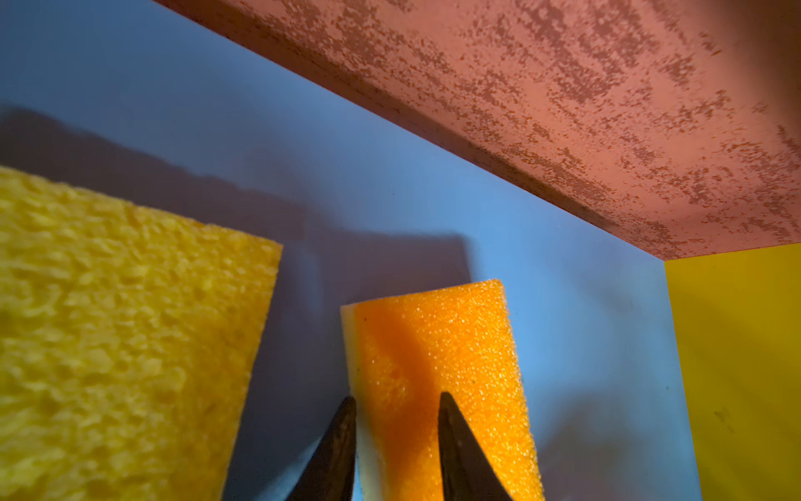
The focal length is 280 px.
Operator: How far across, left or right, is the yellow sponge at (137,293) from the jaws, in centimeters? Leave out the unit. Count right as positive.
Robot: -6.2
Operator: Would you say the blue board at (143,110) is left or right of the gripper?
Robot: left
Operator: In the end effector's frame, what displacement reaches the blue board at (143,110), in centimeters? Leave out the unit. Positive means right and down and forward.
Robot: (-8.0, -8.4, 3.4)
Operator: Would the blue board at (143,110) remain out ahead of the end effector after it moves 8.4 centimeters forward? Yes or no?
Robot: No
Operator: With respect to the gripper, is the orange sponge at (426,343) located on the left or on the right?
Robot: right
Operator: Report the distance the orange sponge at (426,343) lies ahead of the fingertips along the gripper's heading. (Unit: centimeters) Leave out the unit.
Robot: 1.3
